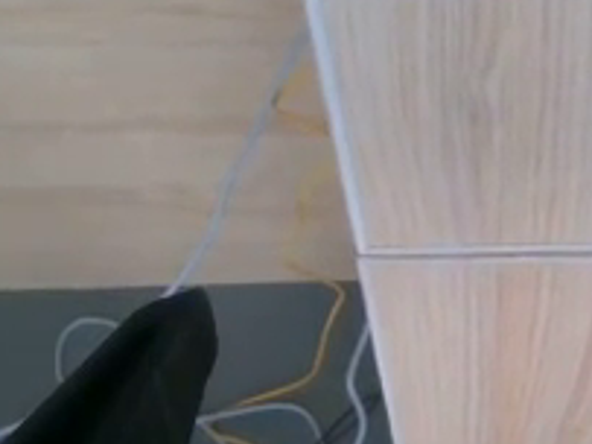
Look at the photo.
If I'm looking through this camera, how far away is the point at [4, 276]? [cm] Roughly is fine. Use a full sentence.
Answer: From the lens, the point at [4, 276] is about 125 centimeters away.
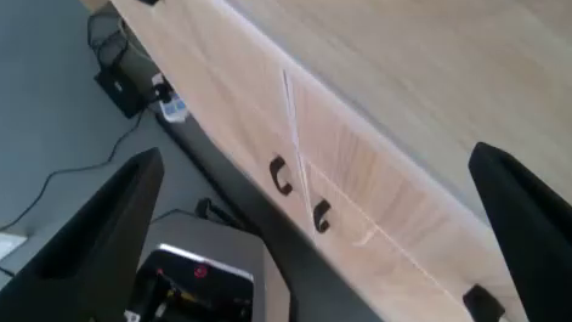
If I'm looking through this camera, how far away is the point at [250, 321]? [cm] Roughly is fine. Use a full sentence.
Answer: From the lens, the point at [250, 321] is about 84 centimeters away.
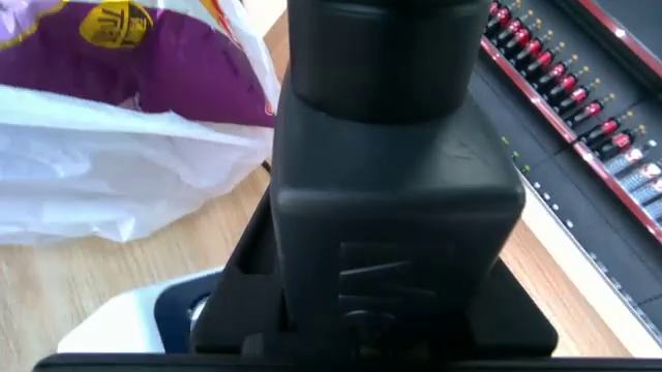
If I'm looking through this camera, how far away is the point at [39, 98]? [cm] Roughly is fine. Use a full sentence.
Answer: From the lens, the point at [39, 98] is about 14 centimeters away.
